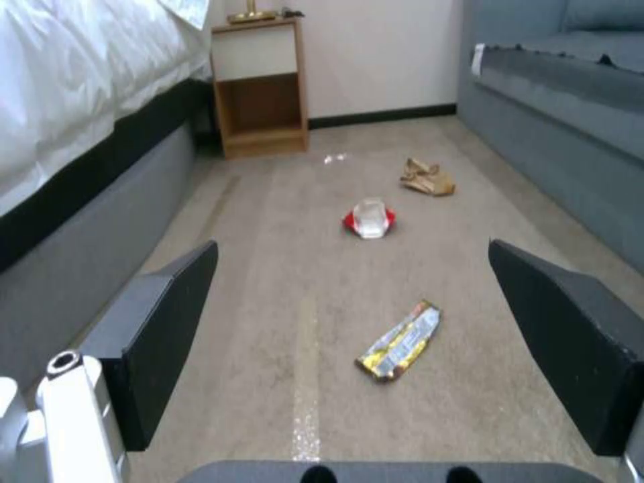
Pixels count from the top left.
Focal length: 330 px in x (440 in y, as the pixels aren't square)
Out of the surface at 398,110 and the surface at 541,174, which is closer in? Tell me briefly.
The surface at 541,174, I think.

Please report the distance between the lens and the surface at 372,411. Answer in a sentence.
I'd say 0.536 meters.

Estimate the distance from the camera to the surface at 426,162. Answer in a sentence.
That's 1.343 meters.

